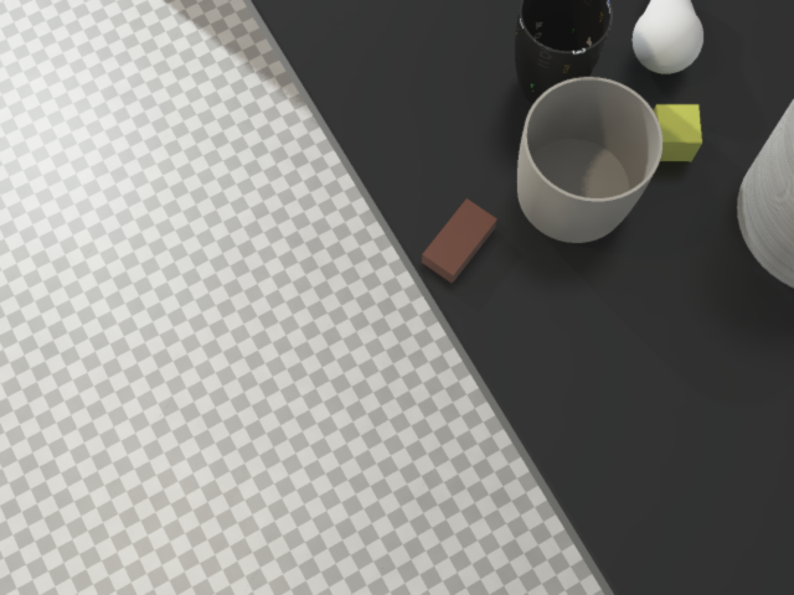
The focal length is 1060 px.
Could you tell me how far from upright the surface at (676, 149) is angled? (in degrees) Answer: 0°.
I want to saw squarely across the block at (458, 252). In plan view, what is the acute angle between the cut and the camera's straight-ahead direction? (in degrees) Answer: 53°.
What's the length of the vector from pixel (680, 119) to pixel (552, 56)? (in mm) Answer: 103 mm.
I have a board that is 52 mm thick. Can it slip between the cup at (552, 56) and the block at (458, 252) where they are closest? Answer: Yes.
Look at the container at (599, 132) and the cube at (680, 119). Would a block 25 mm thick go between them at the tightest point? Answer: No.
